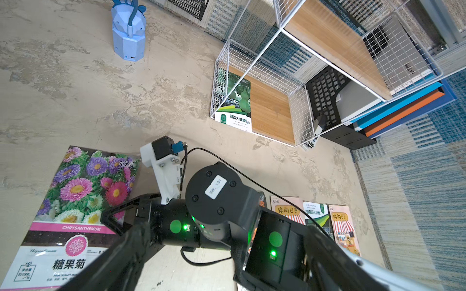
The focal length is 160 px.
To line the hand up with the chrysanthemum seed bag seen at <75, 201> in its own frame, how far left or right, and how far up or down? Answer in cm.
22.2 centimeters left, 9.6 centimeters down
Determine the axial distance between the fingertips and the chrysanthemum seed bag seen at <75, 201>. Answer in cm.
roughly 11.6 centimeters
